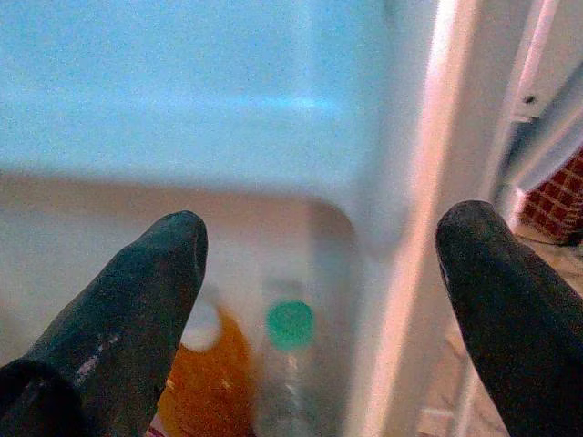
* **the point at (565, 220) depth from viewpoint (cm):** 98.0
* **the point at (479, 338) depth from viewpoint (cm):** 8.0
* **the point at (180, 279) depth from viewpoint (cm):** 8.2
